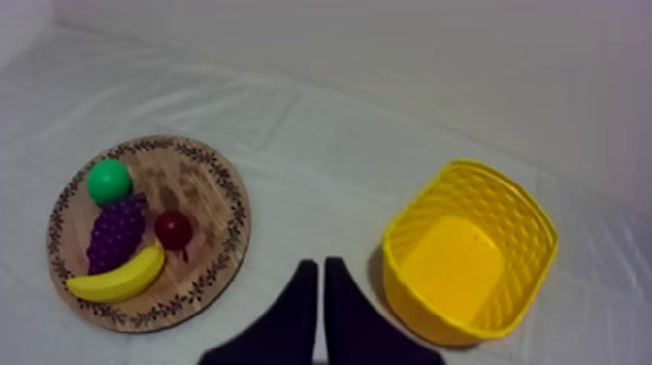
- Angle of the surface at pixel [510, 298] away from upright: 12 degrees
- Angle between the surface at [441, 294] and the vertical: 89 degrees
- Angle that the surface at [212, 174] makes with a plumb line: 82 degrees
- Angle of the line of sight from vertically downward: 36 degrees
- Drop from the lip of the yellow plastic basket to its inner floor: 4.0 inches
